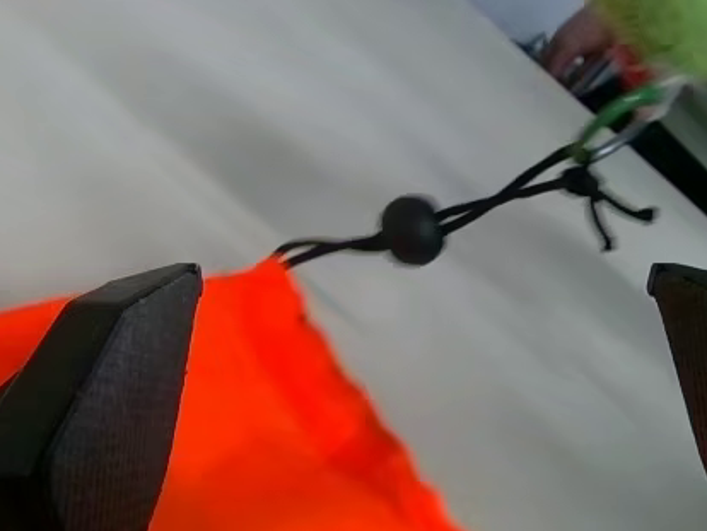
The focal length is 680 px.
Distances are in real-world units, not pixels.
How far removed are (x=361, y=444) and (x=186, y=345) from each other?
9.9cm

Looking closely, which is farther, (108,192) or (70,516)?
(108,192)

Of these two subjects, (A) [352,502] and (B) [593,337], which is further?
(B) [593,337]

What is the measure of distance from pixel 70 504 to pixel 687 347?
7.8cm

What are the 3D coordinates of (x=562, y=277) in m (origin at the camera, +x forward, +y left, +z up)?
(0.349, -0.108, -0.006)

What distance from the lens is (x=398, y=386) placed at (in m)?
0.214

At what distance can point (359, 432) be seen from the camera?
0.189m

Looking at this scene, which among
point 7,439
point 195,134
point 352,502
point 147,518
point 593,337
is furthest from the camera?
point 593,337

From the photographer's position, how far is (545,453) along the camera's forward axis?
9.32 inches

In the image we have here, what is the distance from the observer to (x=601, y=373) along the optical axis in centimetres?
30.5

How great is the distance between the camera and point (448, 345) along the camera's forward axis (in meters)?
0.249

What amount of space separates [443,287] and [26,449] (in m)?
0.226

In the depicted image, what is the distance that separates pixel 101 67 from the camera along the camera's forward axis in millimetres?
249

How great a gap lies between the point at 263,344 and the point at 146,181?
0.068 m

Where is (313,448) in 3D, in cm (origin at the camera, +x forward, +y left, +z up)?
(17.7, 1.0, -4.7)

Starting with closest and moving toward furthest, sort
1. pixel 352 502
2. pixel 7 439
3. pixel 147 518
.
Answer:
pixel 7 439 → pixel 147 518 → pixel 352 502

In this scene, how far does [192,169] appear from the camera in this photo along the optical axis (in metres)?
0.235

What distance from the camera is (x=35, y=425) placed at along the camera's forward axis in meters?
0.063

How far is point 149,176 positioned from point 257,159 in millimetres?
55

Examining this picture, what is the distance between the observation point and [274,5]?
39.8 centimetres

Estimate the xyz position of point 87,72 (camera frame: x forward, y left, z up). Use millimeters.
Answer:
(242, 96, 70)

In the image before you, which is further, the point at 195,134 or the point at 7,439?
the point at 195,134
